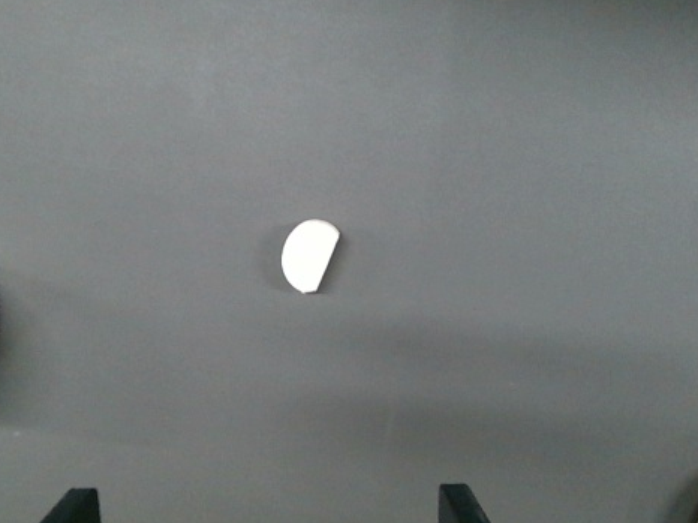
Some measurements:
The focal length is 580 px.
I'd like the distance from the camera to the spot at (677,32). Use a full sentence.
The range from the camera to the spot at (677,32) is 51.4 cm.

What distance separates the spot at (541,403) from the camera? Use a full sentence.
The distance between the lens and the spot at (541,403) is 56.3 cm.

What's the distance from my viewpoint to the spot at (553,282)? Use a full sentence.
The distance from the camera to the spot at (553,282) is 54.5 cm.

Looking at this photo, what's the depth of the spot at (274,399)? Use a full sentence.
The camera is separated from the spot at (274,399) by 56.1 cm.

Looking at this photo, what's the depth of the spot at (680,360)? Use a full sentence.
The estimated depth of the spot at (680,360) from the camera is 55.7 cm.

